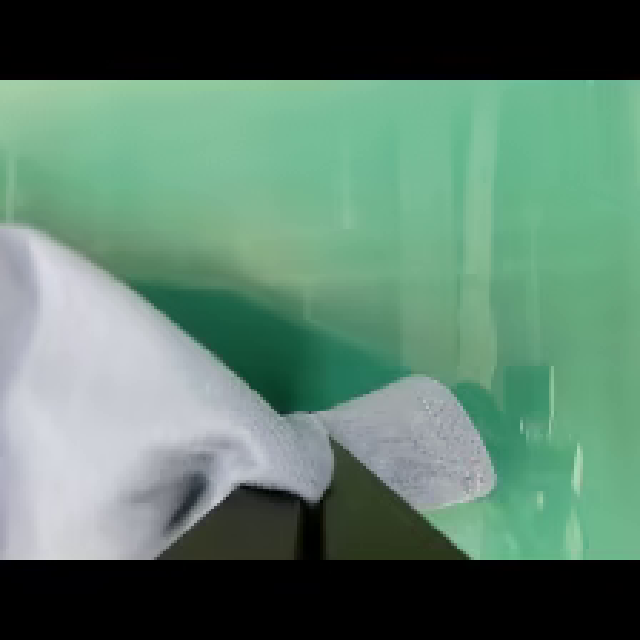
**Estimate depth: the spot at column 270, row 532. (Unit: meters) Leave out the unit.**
0.11

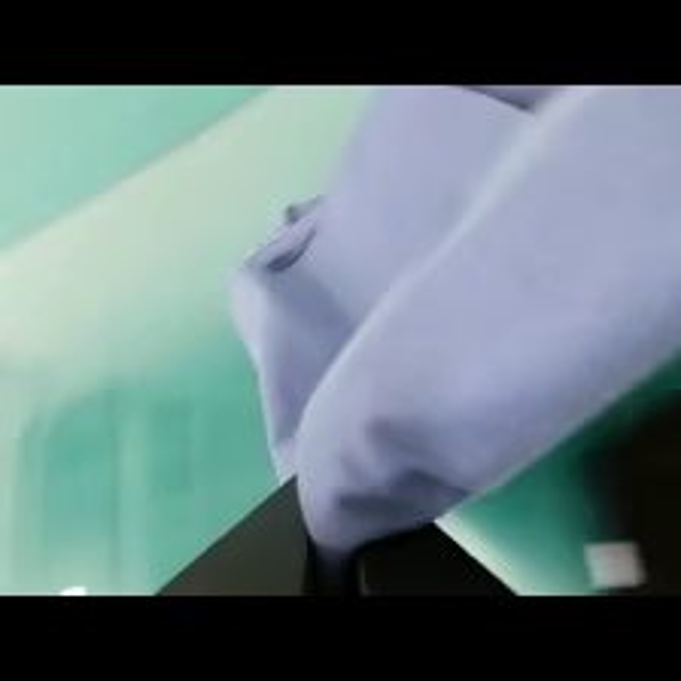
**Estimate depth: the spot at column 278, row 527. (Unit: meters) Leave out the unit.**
0.13

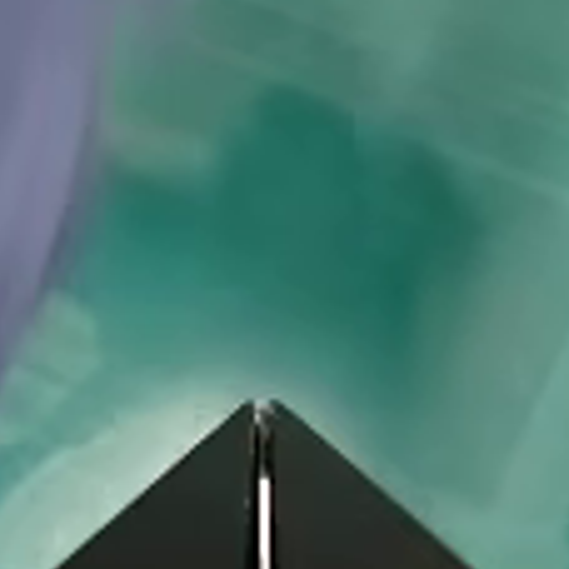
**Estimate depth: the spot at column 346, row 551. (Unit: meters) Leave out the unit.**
0.12

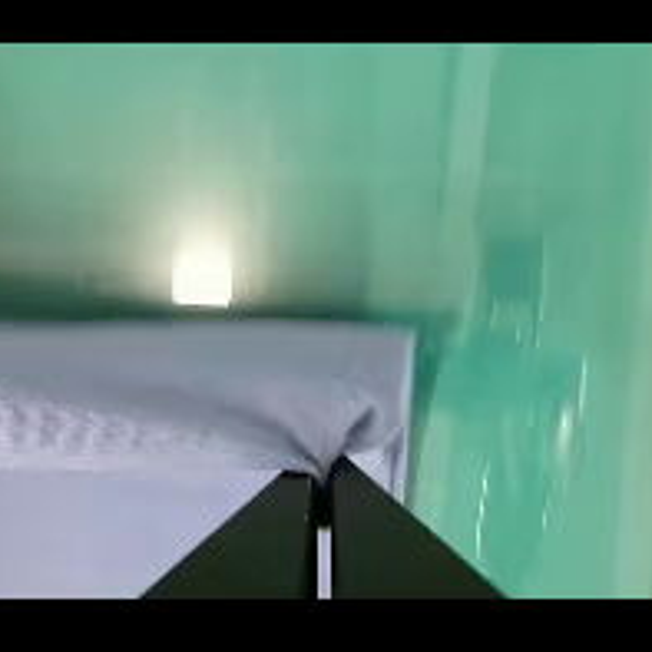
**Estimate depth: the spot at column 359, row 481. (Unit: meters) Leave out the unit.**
0.15

